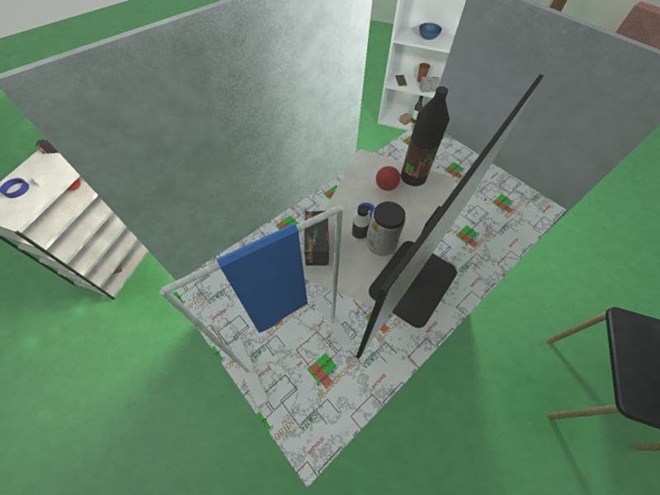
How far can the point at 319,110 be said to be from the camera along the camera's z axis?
1.311 metres

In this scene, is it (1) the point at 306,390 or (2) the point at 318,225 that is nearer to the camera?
(1) the point at 306,390

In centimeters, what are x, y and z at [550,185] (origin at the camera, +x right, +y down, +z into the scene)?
(73.0, -20.6, 105.9)

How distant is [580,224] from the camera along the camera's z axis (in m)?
2.143

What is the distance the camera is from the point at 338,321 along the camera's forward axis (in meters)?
0.803

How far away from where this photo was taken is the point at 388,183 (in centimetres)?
99.3

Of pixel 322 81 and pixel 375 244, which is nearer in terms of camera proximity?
pixel 375 244

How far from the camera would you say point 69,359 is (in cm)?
164.8

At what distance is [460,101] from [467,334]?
3.940 ft

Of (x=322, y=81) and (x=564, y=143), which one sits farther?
(x=322, y=81)

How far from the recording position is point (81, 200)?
59.16 inches

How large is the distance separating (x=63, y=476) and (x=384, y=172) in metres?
1.857

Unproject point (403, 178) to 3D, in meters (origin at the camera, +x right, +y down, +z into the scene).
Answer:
(0.242, -0.229, 1.062)

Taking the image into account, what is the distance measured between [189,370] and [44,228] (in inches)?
36.22

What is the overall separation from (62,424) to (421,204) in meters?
1.880

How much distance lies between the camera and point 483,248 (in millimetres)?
934

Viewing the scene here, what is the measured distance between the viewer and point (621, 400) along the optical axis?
116.1 cm
